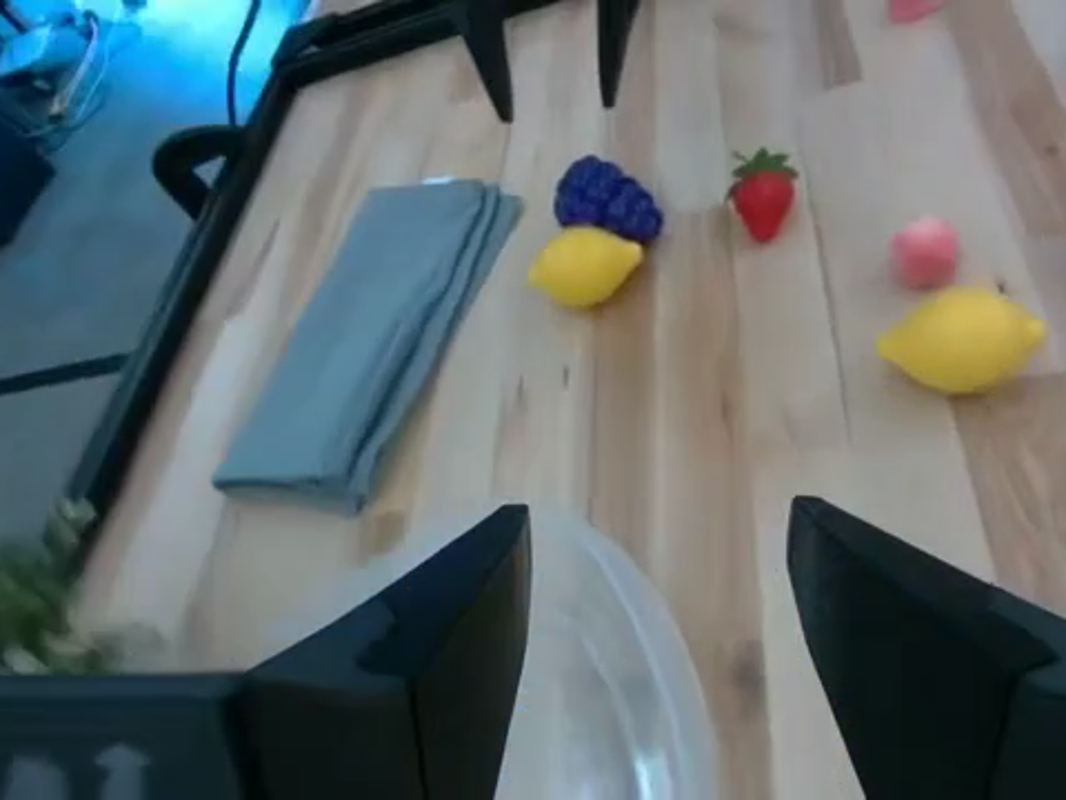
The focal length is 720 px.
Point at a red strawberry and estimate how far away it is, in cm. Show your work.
Location: (762, 192)
Opposite edges: (754, 238), (769, 152)
Apparent span = √((769 - 754)² + (238 - 152)²) = 87 px
True span ≈ 4.5 cm
Distance = focal length · true span / apparent span = 720 · 4.5 / 87 = 37.2 cm
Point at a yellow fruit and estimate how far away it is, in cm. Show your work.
Location: (969, 334)
Opposite edges: (917, 308), (1012, 374)
Apparent span = √((1012 - 917)² + (374 - 308)²) = 116 px
True span ≈ 4.5 cm
Distance = focal length · true span / apparent span = 720 · 4.5 / 116 = 27.9 cm
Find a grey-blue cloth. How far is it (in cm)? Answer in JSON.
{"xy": [407, 276], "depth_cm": 45.8}
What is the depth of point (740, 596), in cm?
29.9
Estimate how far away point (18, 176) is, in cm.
286.4
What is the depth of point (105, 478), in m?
0.459
